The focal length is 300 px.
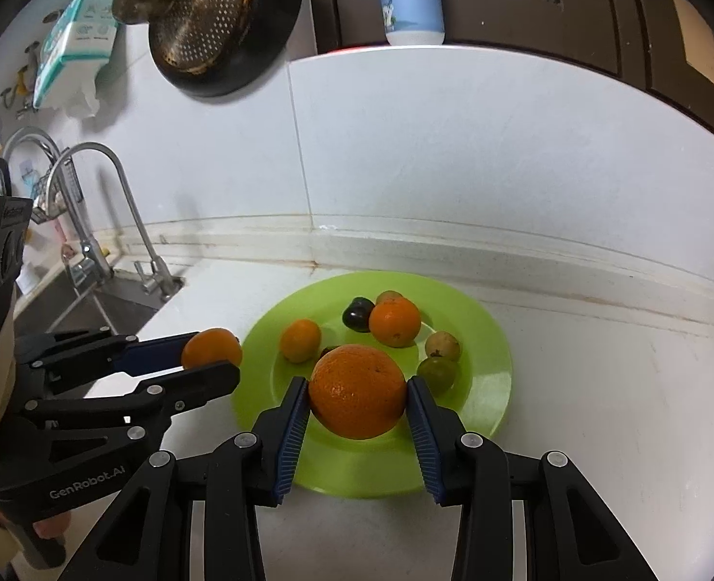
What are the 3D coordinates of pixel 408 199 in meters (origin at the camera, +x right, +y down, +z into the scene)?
(0.053, -0.095, 0.298)

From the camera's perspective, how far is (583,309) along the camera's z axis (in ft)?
0.847

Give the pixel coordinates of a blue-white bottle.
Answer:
(409, 5)

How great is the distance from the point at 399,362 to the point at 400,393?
0.409 feet

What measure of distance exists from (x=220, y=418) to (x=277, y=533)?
0.105 meters

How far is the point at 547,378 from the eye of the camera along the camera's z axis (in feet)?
0.664

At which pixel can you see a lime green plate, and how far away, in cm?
(489,397), 18.2 cm

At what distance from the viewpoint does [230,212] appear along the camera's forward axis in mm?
383

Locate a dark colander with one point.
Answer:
(218, 23)

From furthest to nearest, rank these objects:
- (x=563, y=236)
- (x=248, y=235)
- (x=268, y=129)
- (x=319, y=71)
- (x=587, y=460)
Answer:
(x=248, y=235) > (x=268, y=129) > (x=563, y=236) > (x=319, y=71) > (x=587, y=460)

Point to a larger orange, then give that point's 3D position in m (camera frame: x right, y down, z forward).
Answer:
(357, 390), at (0.000, 0.036, 0.104)

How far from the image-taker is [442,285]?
0.279 metres

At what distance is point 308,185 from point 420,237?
5.46 inches

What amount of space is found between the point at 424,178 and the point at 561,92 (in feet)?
0.553

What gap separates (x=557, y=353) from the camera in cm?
22.1

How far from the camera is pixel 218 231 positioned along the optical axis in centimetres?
39.8

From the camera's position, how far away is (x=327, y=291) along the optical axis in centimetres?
29.4

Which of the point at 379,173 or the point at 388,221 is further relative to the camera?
the point at 388,221

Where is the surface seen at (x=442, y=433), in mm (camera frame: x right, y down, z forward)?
(26, 43, 80)

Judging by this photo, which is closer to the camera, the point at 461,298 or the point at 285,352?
the point at 285,352

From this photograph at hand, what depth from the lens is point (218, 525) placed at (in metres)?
0.043
